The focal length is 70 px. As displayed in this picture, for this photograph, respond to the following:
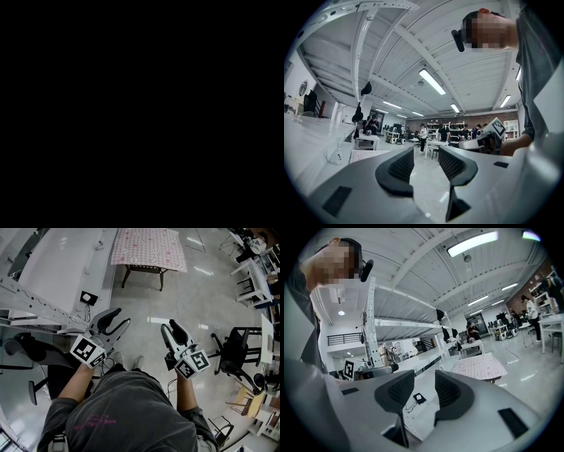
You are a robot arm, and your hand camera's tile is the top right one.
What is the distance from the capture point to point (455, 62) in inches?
53.94

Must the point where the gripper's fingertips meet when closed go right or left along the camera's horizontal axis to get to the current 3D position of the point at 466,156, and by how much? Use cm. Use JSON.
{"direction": "right", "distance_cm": 4.1}

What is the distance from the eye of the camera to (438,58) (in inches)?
53.47

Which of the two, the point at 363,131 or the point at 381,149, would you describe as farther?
the point at 381,149

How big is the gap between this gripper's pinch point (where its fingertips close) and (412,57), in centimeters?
195.9

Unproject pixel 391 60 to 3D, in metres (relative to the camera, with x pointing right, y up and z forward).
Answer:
(-0.909, 1.461, 1.454)

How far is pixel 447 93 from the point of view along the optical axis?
8.786ft

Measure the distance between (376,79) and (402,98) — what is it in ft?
5.791

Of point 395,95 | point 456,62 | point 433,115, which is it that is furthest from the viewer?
point 433,115

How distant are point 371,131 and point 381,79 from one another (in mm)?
1982

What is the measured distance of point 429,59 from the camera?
1256 mm

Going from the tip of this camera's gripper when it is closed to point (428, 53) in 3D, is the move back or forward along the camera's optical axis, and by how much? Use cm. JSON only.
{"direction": "forward", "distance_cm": 109.0}

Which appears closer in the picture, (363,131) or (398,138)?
(363,131)

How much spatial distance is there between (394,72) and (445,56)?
1.612 metres

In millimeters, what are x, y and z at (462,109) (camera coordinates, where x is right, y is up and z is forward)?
(2293, 164, 3634)

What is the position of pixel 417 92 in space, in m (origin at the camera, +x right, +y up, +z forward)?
(-0.302, 0.931, 2.885)

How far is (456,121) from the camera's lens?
418.7 centimetres

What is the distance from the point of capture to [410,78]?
83.90 inches

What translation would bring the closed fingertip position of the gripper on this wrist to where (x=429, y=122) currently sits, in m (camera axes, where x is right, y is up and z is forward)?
(0.368, -0.653, 4.734)

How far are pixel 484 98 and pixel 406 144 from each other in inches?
205.49

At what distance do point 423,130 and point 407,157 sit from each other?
11.382 feet

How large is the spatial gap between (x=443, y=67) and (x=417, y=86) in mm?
1237

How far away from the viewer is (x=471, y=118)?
3.715 m

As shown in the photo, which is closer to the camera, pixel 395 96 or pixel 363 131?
pixel 363 131

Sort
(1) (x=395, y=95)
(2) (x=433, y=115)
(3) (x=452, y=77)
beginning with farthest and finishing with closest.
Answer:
(2) (x=433, y=115), (1) (x=395, y=95), (3) (x=452, y=77)

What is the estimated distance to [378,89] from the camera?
2.854 meters

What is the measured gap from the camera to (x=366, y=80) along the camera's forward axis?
0.835 metres
